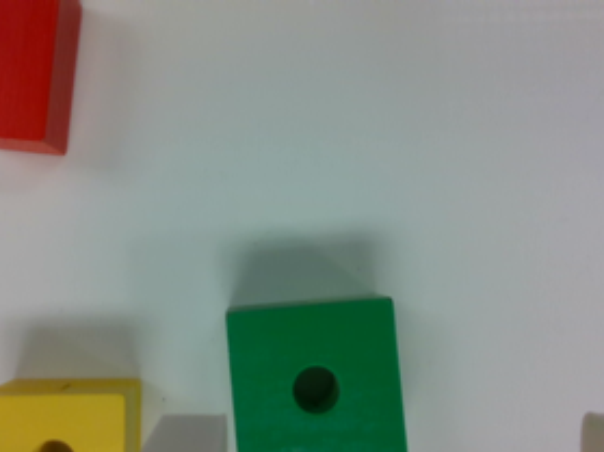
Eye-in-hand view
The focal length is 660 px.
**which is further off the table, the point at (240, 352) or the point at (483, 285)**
The point at (240, 352)

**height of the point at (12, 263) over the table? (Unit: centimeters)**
Approximately 0.0 cm

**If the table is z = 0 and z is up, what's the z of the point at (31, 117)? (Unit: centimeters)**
Approximately 2.6 cm

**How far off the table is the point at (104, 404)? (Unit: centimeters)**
Approximately 2.9 cm

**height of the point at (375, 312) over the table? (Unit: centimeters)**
Approximately 2.9 cm

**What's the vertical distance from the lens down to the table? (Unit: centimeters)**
Approximately 25.0 cm

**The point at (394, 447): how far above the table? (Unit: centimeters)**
Approximately 2.9 cm

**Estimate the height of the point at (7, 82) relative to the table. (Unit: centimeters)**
Approximately 2.6 cm

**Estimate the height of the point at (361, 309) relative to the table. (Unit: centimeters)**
Approximately 2.9 cm

